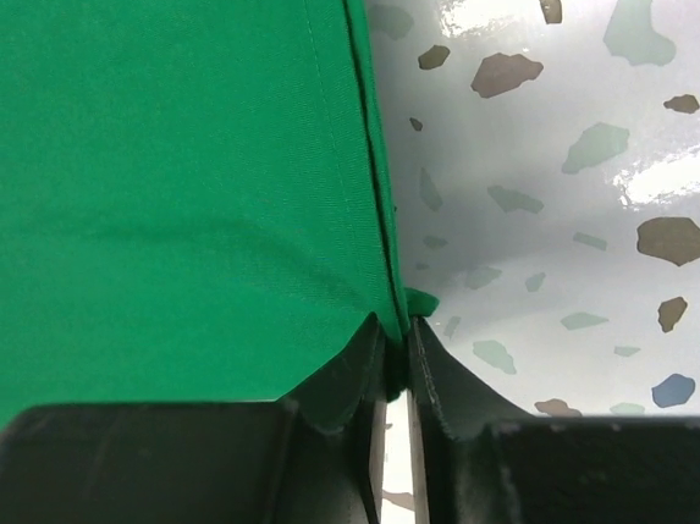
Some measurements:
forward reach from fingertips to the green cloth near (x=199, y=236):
0.054 m
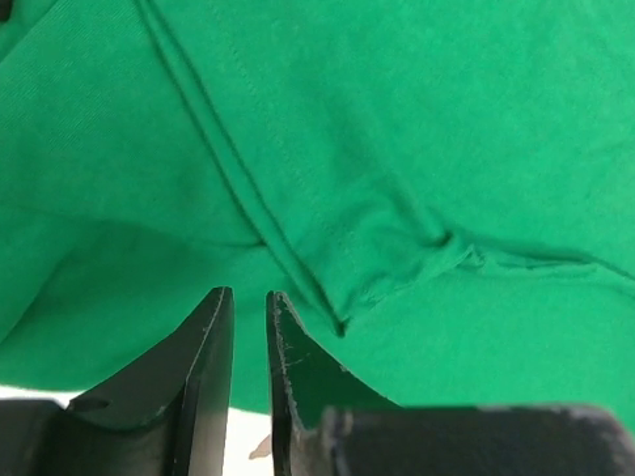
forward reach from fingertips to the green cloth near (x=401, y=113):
0.085 m
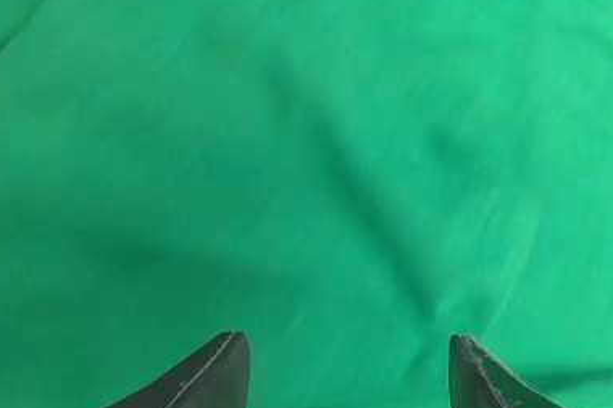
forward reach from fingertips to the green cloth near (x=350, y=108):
0.084 m
